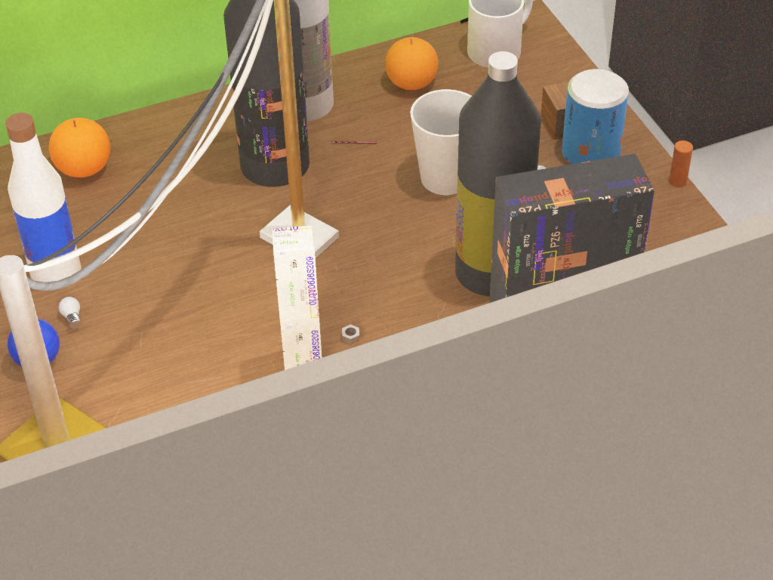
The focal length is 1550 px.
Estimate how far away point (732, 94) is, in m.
2.985
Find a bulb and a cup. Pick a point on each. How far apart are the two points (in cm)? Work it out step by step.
Bulb: at (70, 311), depth ~ 176.1 cm
Cup: at (435, 147), depth ~ 184.5 cm
Gap across the image ~ 46.1 cm
Depth gap = 184.5 - 176.1 = 8.4 cm
Distance = sqrt(gap across the image**2 + depth gap**2) = sqrt(46.1**2 + 8.4**2) = 46.9 cm
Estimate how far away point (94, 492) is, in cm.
101.0
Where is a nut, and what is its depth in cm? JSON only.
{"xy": [350, 331], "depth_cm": 175.5}
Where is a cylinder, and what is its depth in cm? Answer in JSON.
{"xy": [681, 163], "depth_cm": 188.7}
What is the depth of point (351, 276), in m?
1.820
